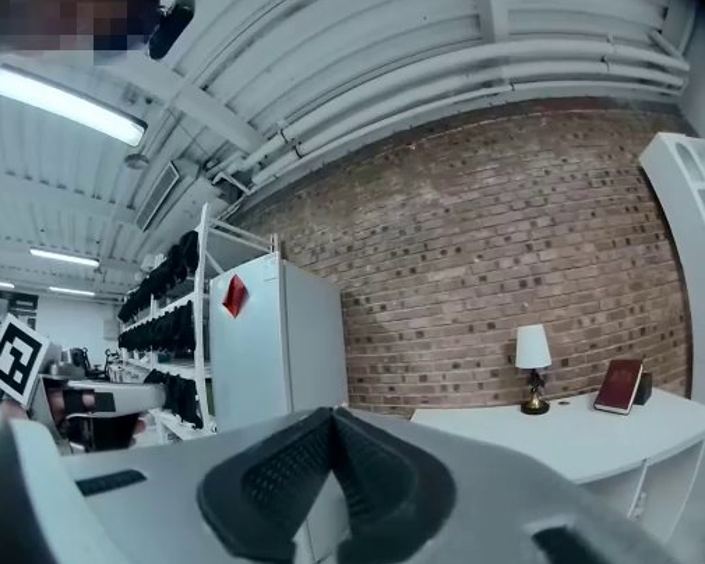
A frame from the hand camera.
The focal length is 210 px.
[request] What's the distance to the point at (330, 369) from the camera position?
[reply] approximately 990 mm
[request] Compute the depth of the fridge at pixel (278, 345) in camera coordinates.
[reply] approximately 715 mm
[request] Not the pixel distance, the real one: how far is the point at (162, 236) from the fridge at pixel (278, 345)?
[reply] approximately 2898 mm
[request] Along the viewing direction, how far away is the point at (162, 236)?
[reply] approximately 2224 mm
[request] How far back from the lens is the point at (182, 263)?
[reply] approximately 1067 mm
[request] distance from camera to the point at (240, 296)?
[reply] approximately 824 mm
[request] depth from camera for the point at (205, 268)
[reply] approximately 1119 mm
